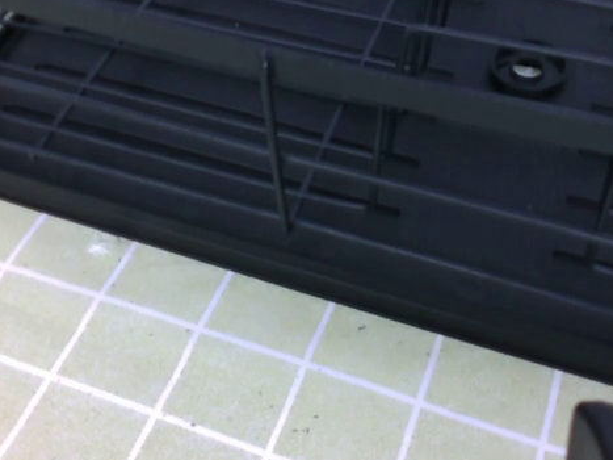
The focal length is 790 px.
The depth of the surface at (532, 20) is 42 centimeters.
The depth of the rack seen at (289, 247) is 34 centimeters.
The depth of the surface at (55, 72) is 41 centimeters.
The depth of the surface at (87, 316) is 34 centimeters.
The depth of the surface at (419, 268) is 33 centimeters.
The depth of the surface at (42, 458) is 30 centimeters.
